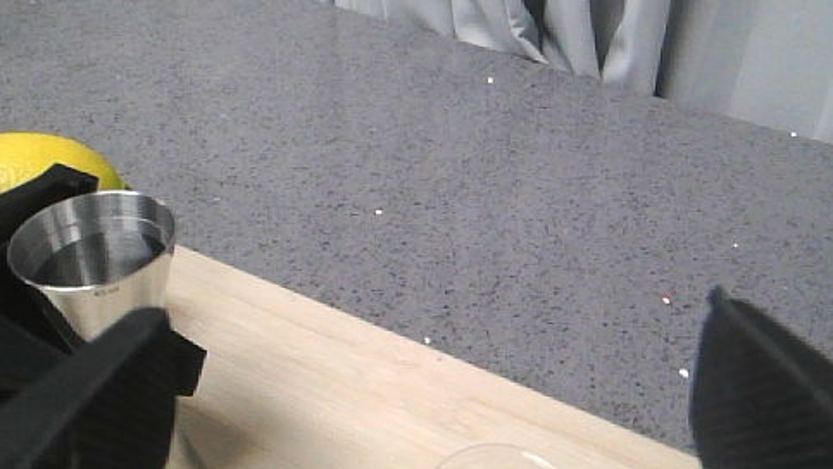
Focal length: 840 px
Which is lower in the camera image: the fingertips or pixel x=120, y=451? Pixel x=120, y=451
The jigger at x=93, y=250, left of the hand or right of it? Left
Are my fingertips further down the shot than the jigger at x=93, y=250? Yes
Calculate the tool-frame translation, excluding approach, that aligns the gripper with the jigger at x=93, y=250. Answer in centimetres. 10.9 centimeters to the left, then 5.6 centimeters down
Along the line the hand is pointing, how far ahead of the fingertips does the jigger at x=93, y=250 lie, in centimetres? Around 13.7 centimeters
